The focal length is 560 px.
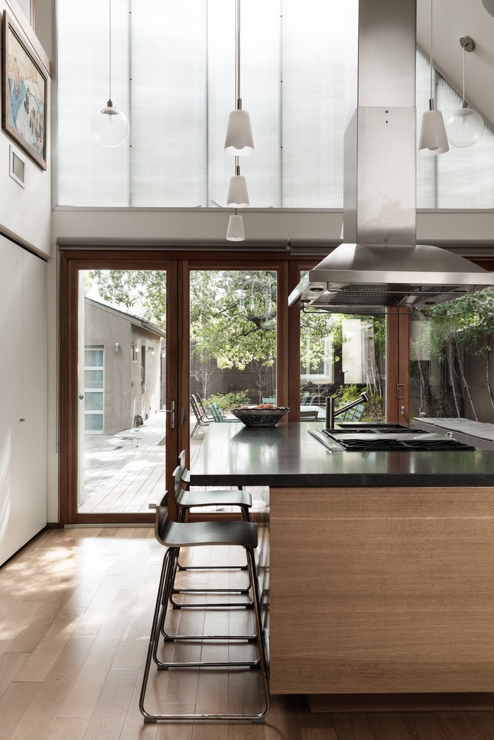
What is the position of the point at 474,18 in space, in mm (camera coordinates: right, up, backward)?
(1580, 2446, -3918)

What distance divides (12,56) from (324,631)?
390 cm

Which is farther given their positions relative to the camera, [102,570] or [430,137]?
[102,570]

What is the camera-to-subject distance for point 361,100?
109 inches

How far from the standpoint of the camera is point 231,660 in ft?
8.41

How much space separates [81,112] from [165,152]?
769 mm

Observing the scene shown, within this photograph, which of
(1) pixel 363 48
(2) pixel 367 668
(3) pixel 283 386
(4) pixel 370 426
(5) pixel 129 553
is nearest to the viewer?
(2) pixel 367 668

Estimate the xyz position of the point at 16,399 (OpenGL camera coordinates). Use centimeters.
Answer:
(-164, -21, -399)

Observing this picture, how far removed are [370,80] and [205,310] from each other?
2440 mm

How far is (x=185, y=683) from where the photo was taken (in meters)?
2.37

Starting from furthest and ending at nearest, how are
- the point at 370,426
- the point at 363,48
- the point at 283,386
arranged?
1. the point at 283,386
2. the point at 370,426
3. the point at 363,48

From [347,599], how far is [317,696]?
0.44 metres

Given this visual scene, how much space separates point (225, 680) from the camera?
7.85 feet

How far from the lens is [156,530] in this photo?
219 centimetres

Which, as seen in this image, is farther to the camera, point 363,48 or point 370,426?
point 370,426

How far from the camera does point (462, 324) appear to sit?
486 centimetres

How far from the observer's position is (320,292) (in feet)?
9.39

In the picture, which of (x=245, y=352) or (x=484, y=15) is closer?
(x=484, y=15)

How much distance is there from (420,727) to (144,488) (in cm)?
315

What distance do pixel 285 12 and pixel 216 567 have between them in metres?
4.51

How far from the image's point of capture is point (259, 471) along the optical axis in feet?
6.79

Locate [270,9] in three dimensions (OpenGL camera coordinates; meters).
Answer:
(0.20, 3.08, -4.81)

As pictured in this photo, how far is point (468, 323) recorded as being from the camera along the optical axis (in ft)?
16.0
